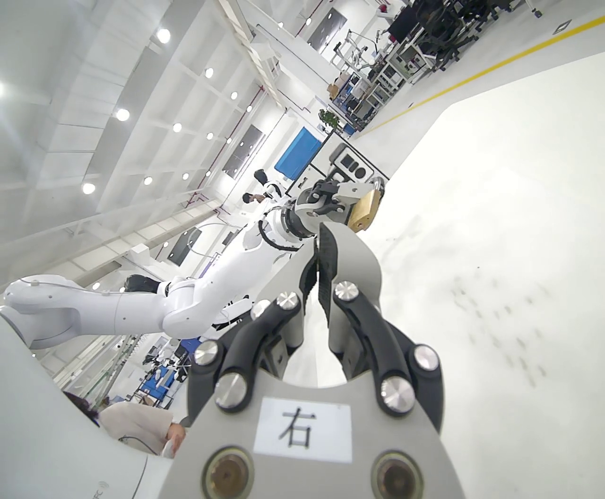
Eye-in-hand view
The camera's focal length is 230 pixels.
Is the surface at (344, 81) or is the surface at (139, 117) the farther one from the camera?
the surface at (344, 81)
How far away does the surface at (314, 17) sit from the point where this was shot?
around 6.15 meters
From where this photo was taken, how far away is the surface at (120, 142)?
around 4.54 meters
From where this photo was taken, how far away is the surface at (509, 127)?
around 0.32 meters
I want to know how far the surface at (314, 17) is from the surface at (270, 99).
around 2.50 meters
